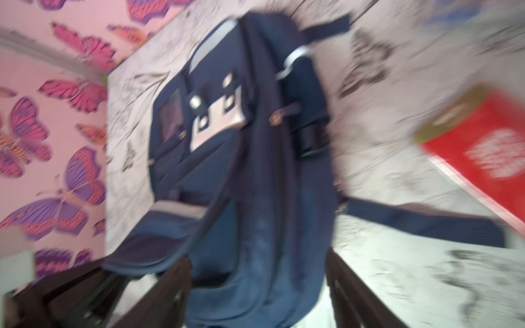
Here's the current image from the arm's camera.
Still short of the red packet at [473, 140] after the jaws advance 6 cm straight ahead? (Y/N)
Y
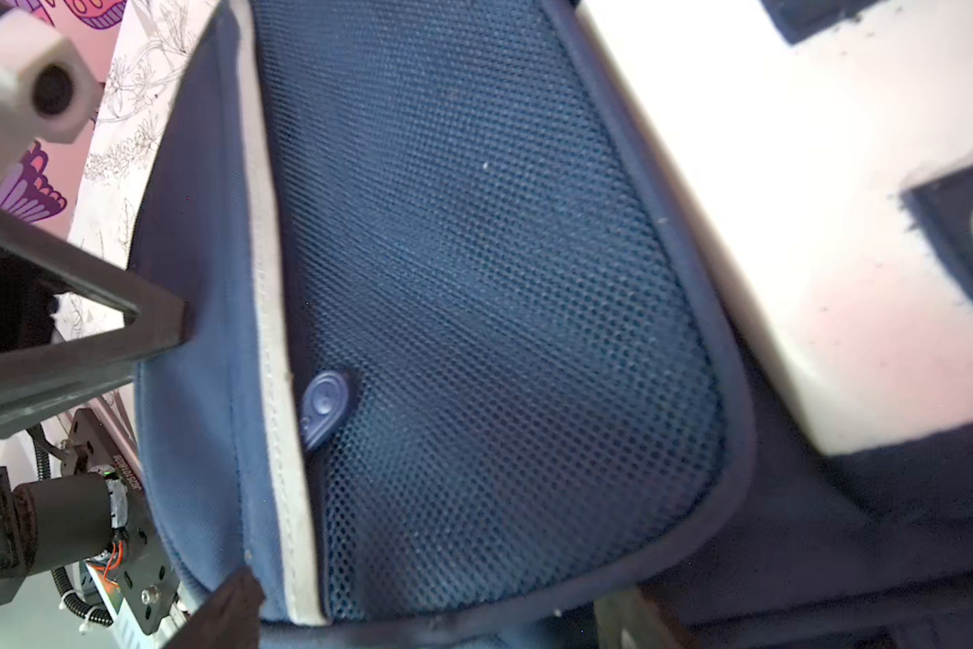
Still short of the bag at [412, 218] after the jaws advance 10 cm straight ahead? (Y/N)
N
